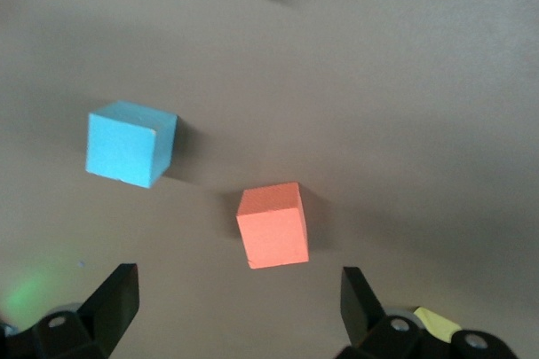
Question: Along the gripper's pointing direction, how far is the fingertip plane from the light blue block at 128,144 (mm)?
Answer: 151 mm along the approach axis.

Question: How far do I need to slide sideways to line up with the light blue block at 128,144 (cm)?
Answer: 11 cm to the left.

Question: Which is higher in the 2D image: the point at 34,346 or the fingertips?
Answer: The fingertips are higher in the 2D image.

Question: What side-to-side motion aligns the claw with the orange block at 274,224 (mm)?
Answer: Close to 22 mm to the right.

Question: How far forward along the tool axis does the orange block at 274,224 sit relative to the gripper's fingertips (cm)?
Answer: Around 16 cm to go.

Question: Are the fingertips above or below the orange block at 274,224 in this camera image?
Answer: The fingertips appear below the orange block at 274,224 in the camera image.

